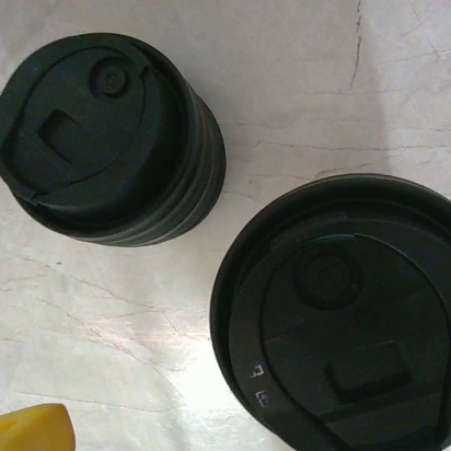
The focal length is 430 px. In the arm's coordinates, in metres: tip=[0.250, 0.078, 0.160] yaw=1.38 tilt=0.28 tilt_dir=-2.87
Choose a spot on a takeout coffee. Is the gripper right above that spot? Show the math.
Takeout coffee: pixel (361, 328)
Where the gripper would land: (307, 271)
Offset right in the image ≈ 0.021 m
Offset up in the image ≈ 0.008 m, ignoring height (the point only appears below the landing spot because of the viewpoint)
Image right, in the arm's axes = (cos(yaw), sin(yaw)) = (cos(1.38), sin(1.38)) = (0.190, 0.982)
Image up, in the arm's axes = (-sin(yaw), cos(yaw)) = (-0.982, 0.190)
Move = offset right * image right + offset up * image up = 0.021 * (0.190, 0.982) + 0.008 * (-0.982, 0.190) = (-0.004, 0.022) m
Target = tip + move = (0.250, 0.078) + (-0.004, 0.022) = (0.246, 0.100) m
Distance to move = sqrt((-0.004)^2 + 0.022^2) = 0.022 m
Lined up (within 0.02 m)? 0.022 >= 0.02, so no
